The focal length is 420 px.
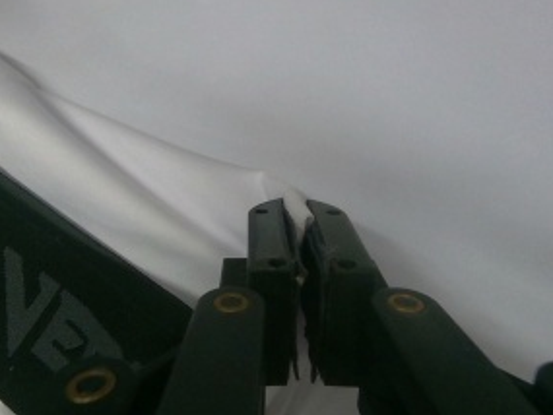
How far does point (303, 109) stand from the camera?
0.142 meters

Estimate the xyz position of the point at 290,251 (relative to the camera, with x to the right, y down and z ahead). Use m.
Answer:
(0.003, 0.008, 0.082)

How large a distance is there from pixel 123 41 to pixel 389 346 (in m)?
0.145

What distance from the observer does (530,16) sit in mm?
154

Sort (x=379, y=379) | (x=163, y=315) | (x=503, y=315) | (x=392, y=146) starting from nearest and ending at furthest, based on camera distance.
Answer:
(x=379, y=379) < (x=163, y=315) < (x=503, y=315) < (x=392, y=146)

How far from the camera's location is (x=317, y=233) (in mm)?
88

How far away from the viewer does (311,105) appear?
0.142 meters

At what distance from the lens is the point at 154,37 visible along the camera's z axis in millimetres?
156

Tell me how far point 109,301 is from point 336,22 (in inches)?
4.91

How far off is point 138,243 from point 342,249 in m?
0.049

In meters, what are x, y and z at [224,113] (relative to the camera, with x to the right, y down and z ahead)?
(-0.018, -0.032, 0.142)

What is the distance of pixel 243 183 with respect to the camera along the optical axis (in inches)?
4.21

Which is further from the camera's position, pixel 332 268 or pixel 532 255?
pixel 532 255

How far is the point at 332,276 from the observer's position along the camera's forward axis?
7.4 cm

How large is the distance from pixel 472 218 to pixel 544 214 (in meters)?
0.020

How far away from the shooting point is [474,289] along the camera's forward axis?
11.7 cm

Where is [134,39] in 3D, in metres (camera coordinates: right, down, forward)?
(-0.053, -0.063, 0.156)

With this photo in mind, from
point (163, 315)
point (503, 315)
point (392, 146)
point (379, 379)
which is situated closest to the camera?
point (379, 379)

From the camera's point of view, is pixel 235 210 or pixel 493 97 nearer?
pixel 235 210

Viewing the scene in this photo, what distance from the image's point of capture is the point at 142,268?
0.097 metres

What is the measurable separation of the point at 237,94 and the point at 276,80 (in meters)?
0.014

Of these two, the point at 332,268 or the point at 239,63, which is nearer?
the point at 332,268

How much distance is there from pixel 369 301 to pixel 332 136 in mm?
76
